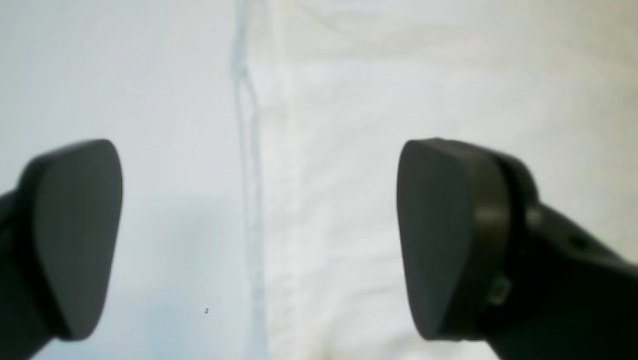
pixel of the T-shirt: (487, 100)
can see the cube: false
